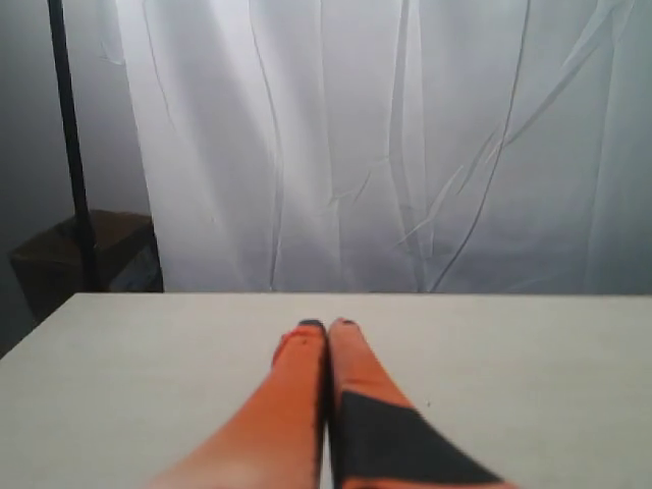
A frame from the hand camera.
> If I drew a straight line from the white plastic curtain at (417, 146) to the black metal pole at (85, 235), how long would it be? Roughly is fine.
57 centimetres.
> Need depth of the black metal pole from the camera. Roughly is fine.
85 centimetres.
